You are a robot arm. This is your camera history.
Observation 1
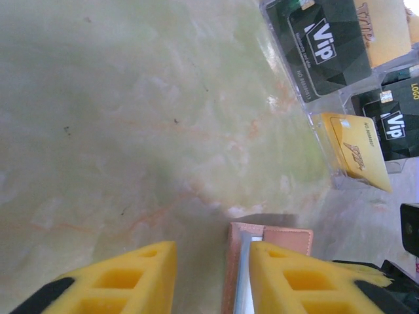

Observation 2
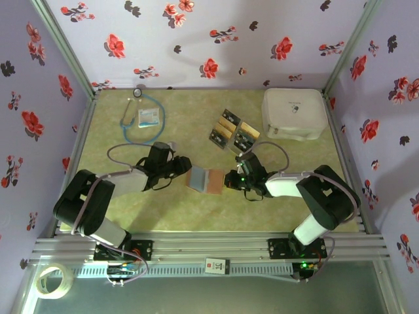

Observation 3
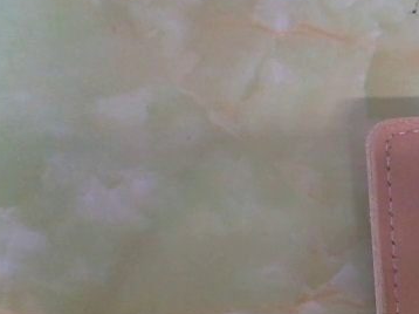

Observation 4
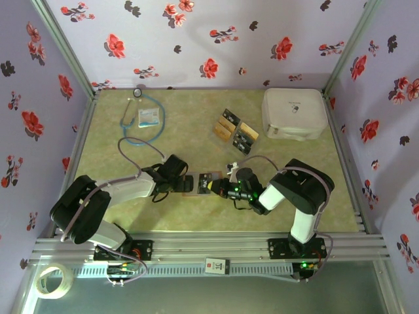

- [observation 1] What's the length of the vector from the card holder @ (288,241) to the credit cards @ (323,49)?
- 148 mm
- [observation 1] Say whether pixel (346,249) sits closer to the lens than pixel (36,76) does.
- No
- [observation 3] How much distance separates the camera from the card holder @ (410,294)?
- 91 mm
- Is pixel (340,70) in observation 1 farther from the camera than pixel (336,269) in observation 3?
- Yes
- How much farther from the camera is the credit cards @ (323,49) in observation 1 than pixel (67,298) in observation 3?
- 99 mm
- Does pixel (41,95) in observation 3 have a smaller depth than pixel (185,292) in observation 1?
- Yes
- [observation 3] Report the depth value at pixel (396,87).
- 96 mm
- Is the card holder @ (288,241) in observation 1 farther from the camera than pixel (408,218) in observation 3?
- Yes
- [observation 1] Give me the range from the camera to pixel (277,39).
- 197 mm
